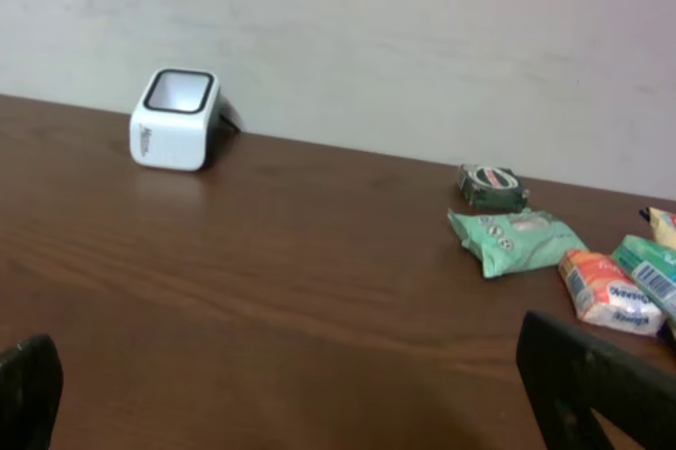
> Where's the green packet at column 521, row 242 relative to the claw, left or right?
right
